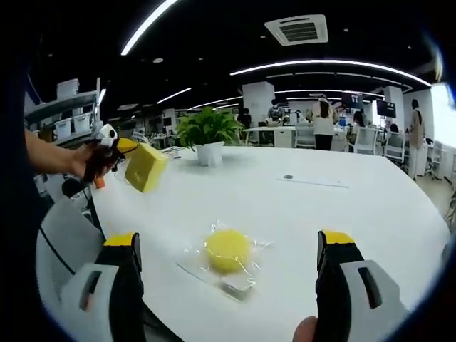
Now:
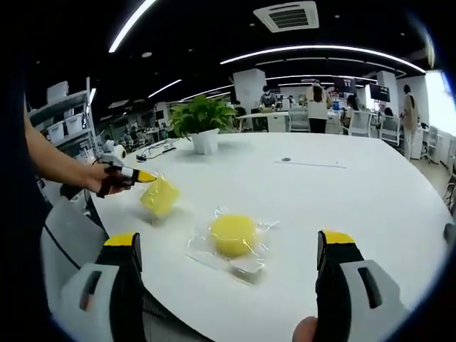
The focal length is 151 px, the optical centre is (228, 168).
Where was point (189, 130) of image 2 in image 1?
[195, 140]
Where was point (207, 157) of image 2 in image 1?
[210, 169]
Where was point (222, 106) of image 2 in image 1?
[229, 119]
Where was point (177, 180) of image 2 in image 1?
[178, 191]
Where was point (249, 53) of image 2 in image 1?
[258, 65]
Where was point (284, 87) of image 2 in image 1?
[292, 101]
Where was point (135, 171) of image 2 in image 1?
moved
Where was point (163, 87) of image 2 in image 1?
[173, 94]
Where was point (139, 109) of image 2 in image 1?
[147, 114]
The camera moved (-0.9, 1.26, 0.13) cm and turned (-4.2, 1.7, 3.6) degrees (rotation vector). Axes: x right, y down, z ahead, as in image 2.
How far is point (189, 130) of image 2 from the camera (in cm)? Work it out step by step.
Same point in image 1: (195, 140)
Lens distortion: small
With the camera's turn undone = (195, 140) rotated by (4.2, -1.7, -3.6) degrees = (188, 130)
Disparity in x = 188 - 189 = -1 px, too small to triangulate
Estimated depth ≈ 77.5 cm
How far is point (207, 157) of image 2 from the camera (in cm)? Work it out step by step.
Same point in image 1: (210, 169)
Lens distortion: small
With the camera's turn undone = (210, 169) rotated by (4.2, -1.7, -3.6) degrees = (205, 159)
Disparity in x = 205 - 207 = -2 px, too small to triangulate
Estimated depth ≈ 76.4 cm
